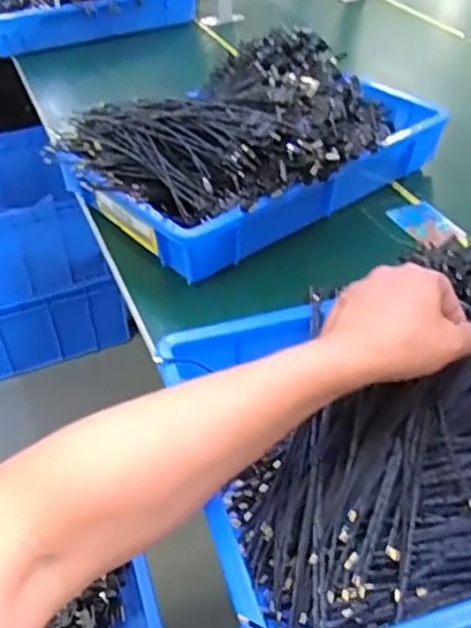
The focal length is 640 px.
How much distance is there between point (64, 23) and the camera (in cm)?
128.2

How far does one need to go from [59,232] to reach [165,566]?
837mm

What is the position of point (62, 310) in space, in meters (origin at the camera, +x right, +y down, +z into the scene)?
(-0.448, -0.009, 1.636)

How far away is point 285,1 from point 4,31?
613mm

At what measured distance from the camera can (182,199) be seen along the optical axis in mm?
726

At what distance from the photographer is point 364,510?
0.453 m

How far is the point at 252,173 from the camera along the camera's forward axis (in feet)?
2.317

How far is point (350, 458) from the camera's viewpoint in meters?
0.468

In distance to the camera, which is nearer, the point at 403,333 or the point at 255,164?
the point at 403,333

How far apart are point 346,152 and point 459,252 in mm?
235

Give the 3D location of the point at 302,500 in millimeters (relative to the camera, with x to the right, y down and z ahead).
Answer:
(49, 135, 456)

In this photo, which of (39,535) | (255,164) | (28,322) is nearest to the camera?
(39,535)

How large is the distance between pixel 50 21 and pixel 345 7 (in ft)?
2.183

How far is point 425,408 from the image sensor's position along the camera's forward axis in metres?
0.490

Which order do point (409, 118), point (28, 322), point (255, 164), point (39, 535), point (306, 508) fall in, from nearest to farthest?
point (39, 535)
point (306, 508)
point (255, 164)
point (409, 118)
point (28, 322)

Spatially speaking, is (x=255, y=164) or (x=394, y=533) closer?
(x=394, y=533)

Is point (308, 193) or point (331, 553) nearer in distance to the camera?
point (331, 553)

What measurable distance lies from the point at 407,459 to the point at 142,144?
0.486 m

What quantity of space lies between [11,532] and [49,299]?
1.367 meters

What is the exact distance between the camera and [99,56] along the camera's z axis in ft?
4.443

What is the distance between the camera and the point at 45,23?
4.161ft

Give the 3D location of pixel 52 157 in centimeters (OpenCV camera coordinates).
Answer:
(-22.5, -19.2, 79.0)

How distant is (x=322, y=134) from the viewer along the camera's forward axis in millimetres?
724
